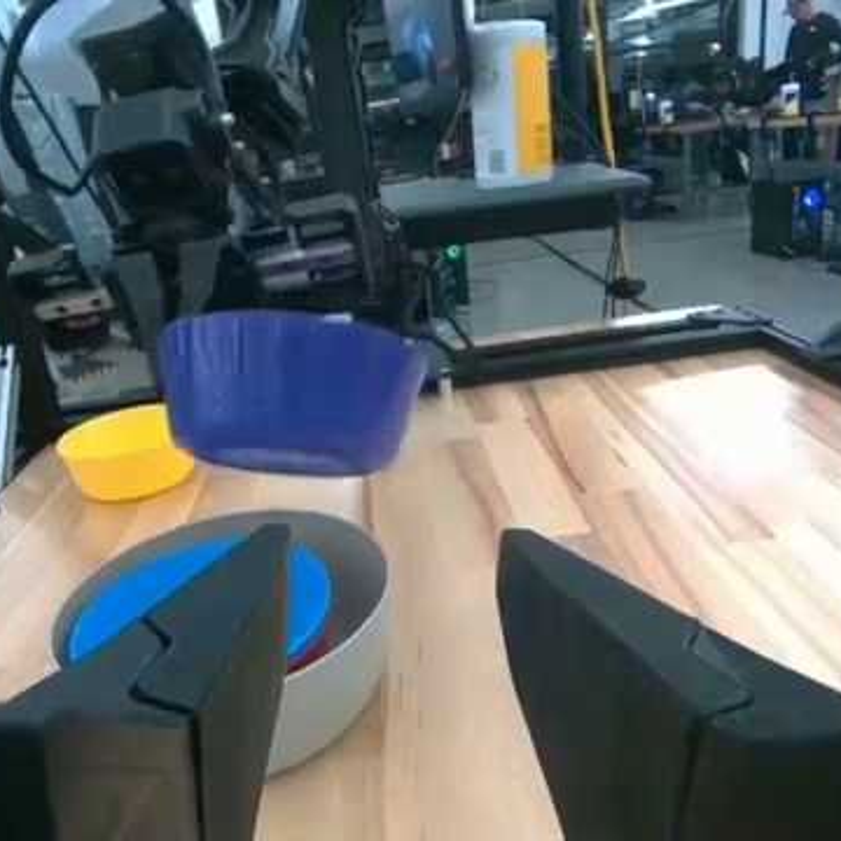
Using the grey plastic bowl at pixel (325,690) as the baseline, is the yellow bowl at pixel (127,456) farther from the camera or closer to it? Farther
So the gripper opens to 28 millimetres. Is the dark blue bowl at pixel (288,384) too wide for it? Yes
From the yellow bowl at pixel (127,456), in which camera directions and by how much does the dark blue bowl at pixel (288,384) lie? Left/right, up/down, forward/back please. 149 millimetres right; 39 millimetres up; 338 millimetres back
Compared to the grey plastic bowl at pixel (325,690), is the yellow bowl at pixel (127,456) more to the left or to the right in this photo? Left
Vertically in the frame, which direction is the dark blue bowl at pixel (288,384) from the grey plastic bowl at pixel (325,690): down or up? Up
